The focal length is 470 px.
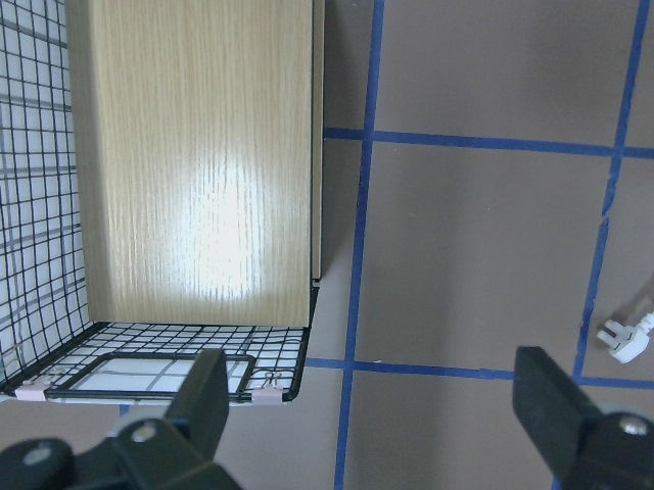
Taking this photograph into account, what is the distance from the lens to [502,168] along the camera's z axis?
46.4cm

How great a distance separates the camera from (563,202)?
0.467 meters

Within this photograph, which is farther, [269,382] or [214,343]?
[214,343]

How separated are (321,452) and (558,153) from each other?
0.391 m

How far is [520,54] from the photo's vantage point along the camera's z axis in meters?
0.452

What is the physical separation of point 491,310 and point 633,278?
145mm

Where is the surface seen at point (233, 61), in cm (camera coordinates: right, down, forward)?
(-8.3, -15.5, 40.1)

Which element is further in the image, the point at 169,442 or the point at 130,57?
the point at 130,57

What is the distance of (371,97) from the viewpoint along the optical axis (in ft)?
1.500

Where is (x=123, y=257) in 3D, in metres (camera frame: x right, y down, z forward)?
(-0.188, 0.012, 0.427)

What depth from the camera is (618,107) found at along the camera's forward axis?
45.5cm

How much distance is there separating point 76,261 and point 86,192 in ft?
0.241

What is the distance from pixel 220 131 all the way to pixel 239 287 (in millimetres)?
140

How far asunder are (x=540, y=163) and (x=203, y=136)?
320mm

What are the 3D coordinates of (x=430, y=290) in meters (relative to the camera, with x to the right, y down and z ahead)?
(0.101, 0.047, 0.480)

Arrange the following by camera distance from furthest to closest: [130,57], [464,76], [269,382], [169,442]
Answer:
[464,76], [130,57], [269,382], [169,442]

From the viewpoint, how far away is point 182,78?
401mm

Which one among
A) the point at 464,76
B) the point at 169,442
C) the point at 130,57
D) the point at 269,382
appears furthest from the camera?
the point at 464,76

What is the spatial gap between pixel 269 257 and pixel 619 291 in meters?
0.352

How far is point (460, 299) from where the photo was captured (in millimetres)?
480

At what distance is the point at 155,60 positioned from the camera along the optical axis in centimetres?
40.0

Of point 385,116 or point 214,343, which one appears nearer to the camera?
point 214,343

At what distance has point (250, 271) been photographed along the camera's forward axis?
1.419ft
